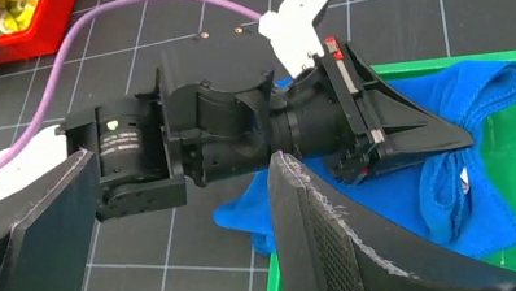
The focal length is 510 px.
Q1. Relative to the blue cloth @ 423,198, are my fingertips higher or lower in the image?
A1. higher

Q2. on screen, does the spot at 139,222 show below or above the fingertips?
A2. below

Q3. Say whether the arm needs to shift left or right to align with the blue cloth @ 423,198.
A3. right

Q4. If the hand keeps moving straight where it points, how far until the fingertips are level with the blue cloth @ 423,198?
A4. 9.9cm

